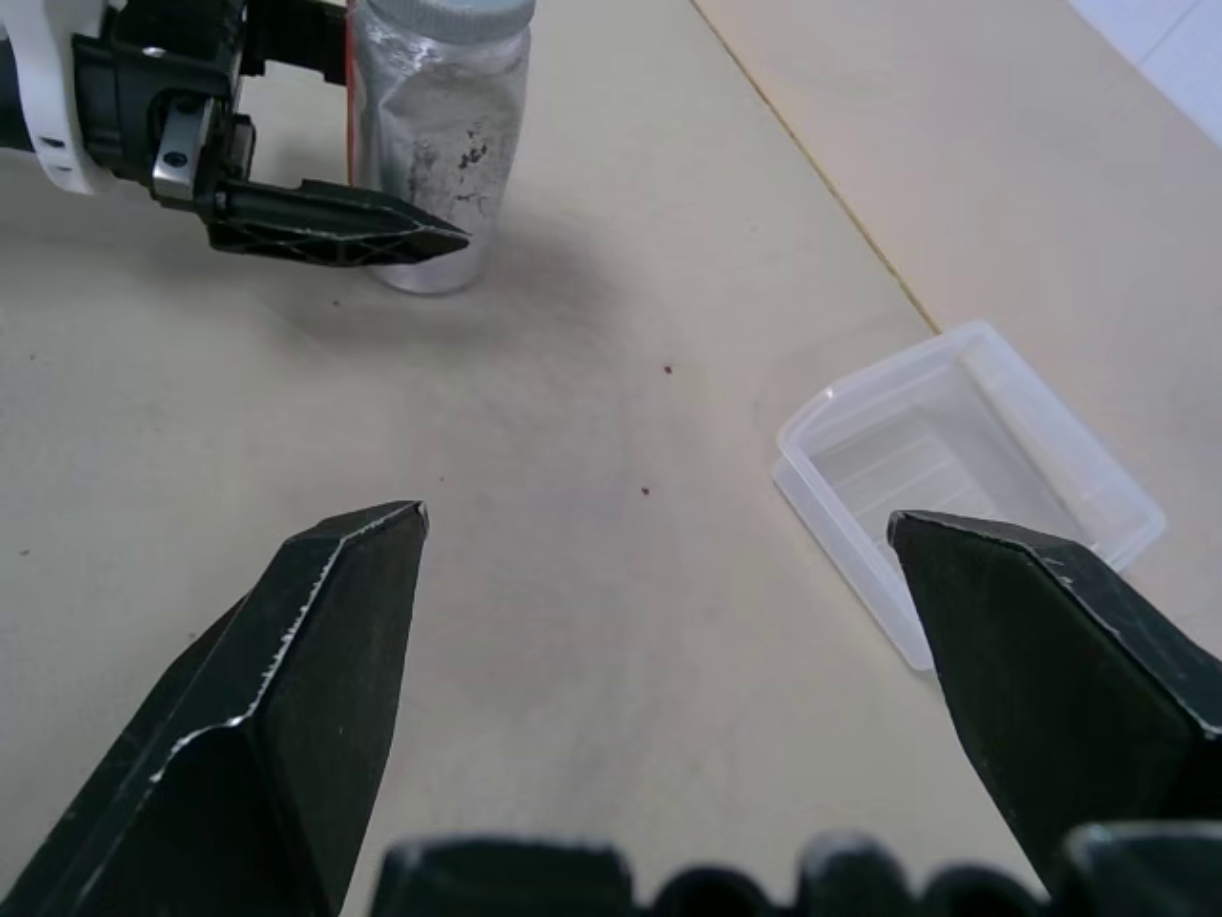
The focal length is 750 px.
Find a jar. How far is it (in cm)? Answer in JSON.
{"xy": [440, 134], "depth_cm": 22.1}
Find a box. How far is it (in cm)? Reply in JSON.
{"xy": [967, 490], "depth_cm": 29.1}
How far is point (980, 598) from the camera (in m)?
0.083
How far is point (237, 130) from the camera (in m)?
0.221
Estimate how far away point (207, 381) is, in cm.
22.9
